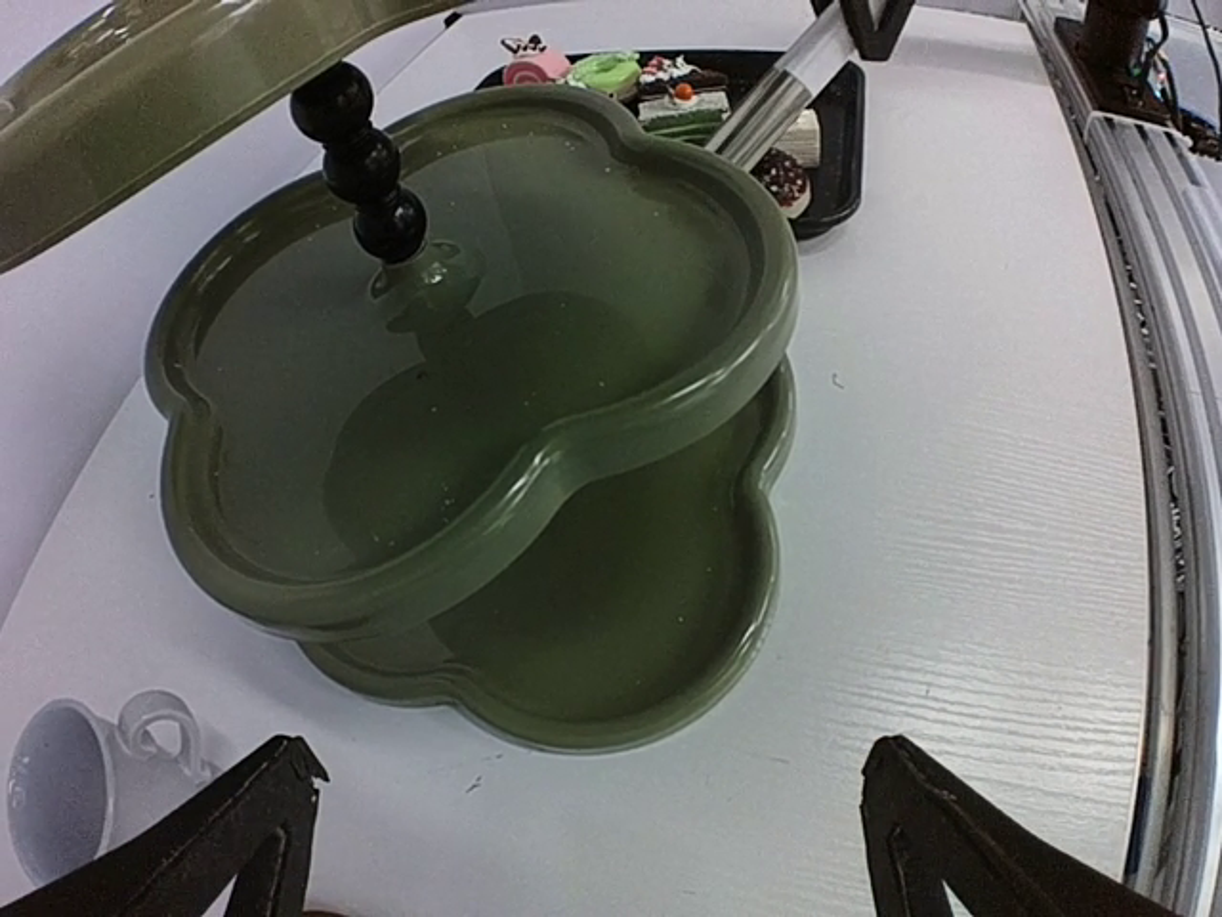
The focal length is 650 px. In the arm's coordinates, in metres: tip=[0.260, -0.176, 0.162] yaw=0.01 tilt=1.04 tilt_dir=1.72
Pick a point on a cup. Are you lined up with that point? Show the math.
Cup: pixel (111, 763)
Spot straight below the gripper: (690, 809)
Error right in the image ≈ -0.207 m
Error up in the image ≈ -0.007 m (measured in the arm's xy plane; from this camera angle, the point appears above the landing spot)
Image right, in the arm's axes = (cos(yaw), sin(yaw)) = (cos(0.01), sin(0.01)) = (1.000, 0.010)
Image up, in the arm's axes = (-sin(yaw), cos(yaw)) = (-0.010, 1.000)
Move = error right · image right + error up · image up = -0.207 · (1.000, 0.010) + (-0.007) · (-0.010, 1.000) = (-0.207, -0.009) m
Target = tip + move = (0.260, -0.176) + (-0.207, -0.009) = (0.053, -0.185) m
Distance to move = √((-0.207)² + (-0.009)²) = 0.207 m
Lined up (within 0.02 m)? 0.207 ≥ 0.02, so no
